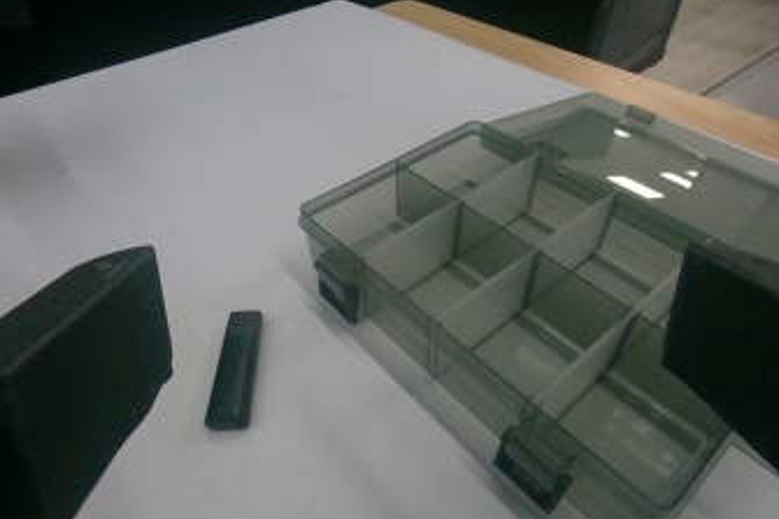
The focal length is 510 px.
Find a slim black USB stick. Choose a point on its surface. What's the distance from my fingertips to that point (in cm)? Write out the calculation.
Where the fingertips would meet: pixel (420, 301), depth: about 11.2 cm
Slim black USB stick: pixel (229, 410), depth: about 21.1 cm
Ahead = object depth - fingertip depth = 21.1 - 11.2 = 9.9 cm
Right of the fingertips: about -7.2 cm
Down from the fingertips: about 5.1 cm
Straight-line distance = sqrt(ahead^2 + right^2 + down^2) = sqrt(9.9^2 + (-7.2)^2 + 5.1^2) = 13.3 cm
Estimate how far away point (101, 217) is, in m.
0.32
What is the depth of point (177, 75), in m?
0.47
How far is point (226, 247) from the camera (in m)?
0.29
